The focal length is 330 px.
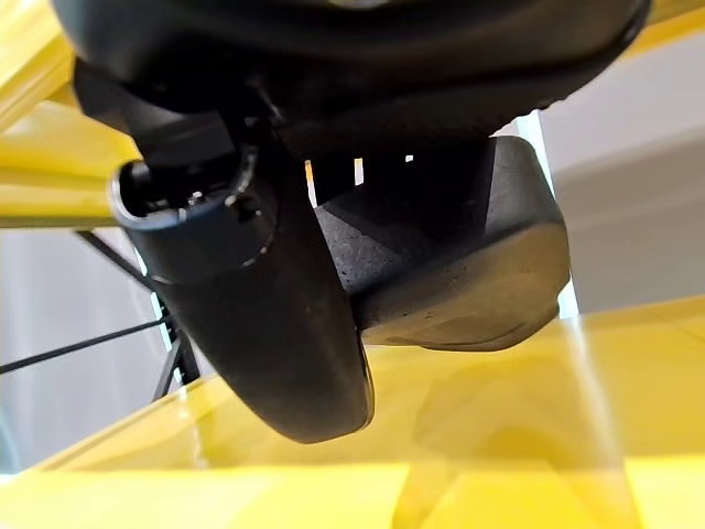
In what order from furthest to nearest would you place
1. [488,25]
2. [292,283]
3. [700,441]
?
1. [700,441]
2. [292,283]
3. [488,25]

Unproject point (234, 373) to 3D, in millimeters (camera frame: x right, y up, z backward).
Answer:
(-26, -22, -74)

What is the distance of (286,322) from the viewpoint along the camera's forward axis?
0.227 feet

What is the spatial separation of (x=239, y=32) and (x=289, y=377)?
0.212ft

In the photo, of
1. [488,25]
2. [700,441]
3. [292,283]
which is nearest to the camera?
[488,25]

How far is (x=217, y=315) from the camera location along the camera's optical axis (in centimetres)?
6.6

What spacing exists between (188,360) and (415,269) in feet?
2.687

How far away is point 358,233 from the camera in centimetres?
8.8

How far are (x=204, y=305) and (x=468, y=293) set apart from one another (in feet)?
0.195

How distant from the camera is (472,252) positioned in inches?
2.98

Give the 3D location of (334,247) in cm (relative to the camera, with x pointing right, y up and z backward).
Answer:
(-0.5, 0.8, -9.0)

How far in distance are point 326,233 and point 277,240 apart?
0.113ft

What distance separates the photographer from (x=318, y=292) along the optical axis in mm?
71

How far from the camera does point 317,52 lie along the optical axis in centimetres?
4.5

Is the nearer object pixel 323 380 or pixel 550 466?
pixel 323 380

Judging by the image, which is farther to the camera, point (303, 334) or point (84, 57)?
point (303, 334)

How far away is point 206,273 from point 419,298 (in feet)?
0.159

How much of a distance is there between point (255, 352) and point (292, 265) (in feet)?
0.072

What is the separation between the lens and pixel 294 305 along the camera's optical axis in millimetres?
68

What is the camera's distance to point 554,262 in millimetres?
82

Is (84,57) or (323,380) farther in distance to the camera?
(323,380)

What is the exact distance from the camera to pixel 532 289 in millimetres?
88

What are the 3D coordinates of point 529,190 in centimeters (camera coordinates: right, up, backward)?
(4.0, 1.9, -7.5)
